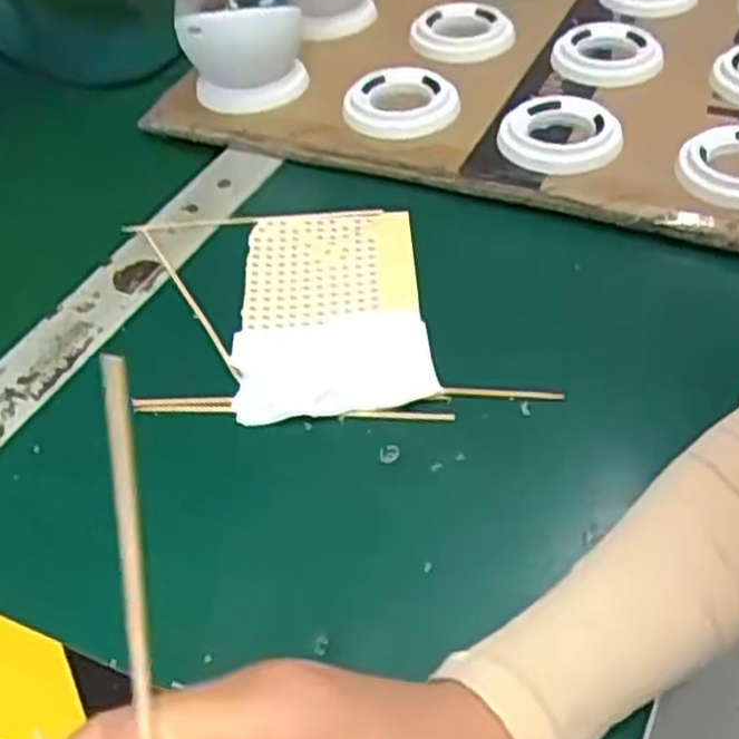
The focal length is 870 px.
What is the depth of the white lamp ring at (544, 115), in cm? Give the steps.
Opposite edges: (496, 135), (622, 135)
Physical size ≈ 7.4 cm
Apparent size = 622 - 496 = 126 px
Depth = focal length × physical size / apparent size = 870 × 7.4 / 126 = 51.1 cm
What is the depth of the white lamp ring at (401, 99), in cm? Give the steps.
Opposite edges: (342, 104), (460, 104)
Physical size ≈ 7.4 cm
Apparent size = 460 - 342 = 118 px
Depth = focal length × physical size / apparent size = 870 × 7.4 / 118 = 54.6 cm
